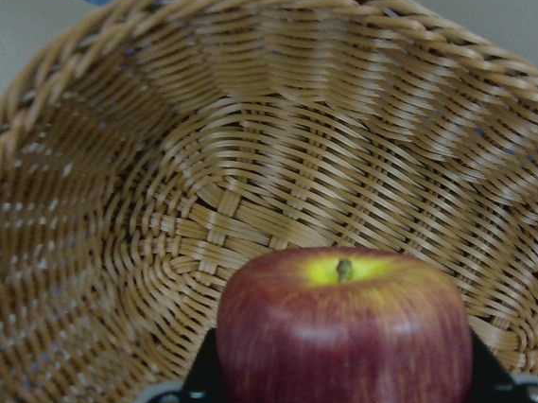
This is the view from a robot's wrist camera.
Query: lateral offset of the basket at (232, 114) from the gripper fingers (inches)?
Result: Left: 1.9 inches
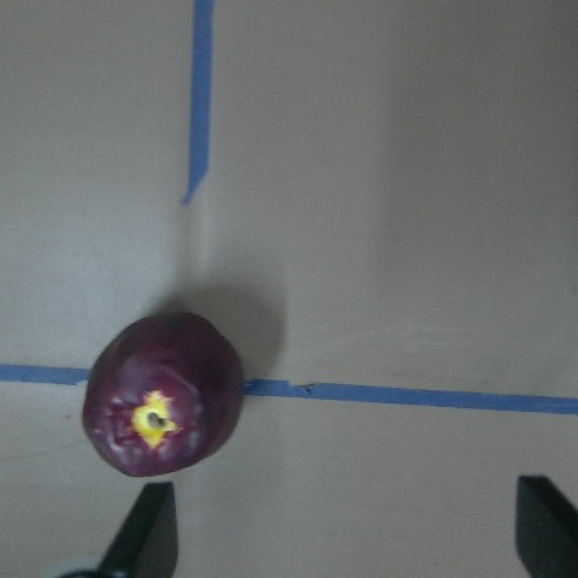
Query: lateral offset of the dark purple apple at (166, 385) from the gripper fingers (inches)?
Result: Left: 2.8 inches
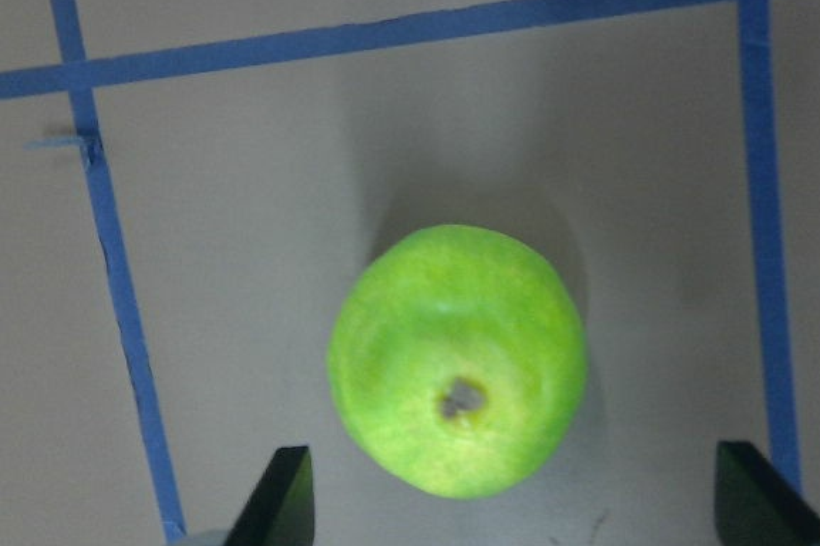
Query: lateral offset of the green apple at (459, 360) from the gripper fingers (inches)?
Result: Left: 0.5 inches
